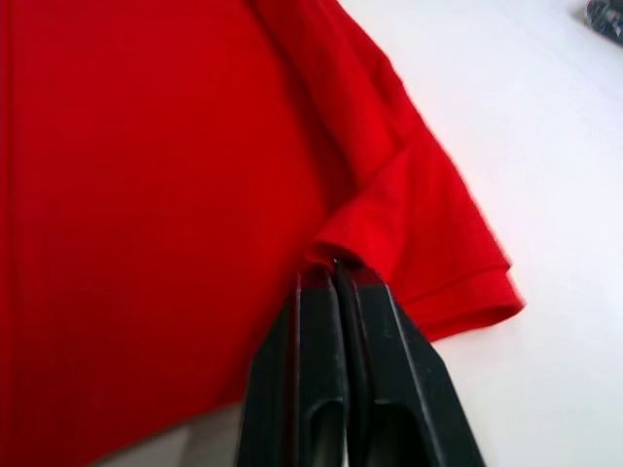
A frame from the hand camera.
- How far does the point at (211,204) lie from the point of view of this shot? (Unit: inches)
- 4.9 inches.
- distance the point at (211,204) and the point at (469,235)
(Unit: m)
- 0.083 metres.
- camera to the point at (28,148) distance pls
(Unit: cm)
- 12.4 centimetres.
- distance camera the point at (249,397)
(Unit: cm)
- 5.8 centimetres.
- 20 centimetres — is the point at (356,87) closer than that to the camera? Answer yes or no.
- Yes.
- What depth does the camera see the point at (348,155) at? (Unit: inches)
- 5.3 inches.
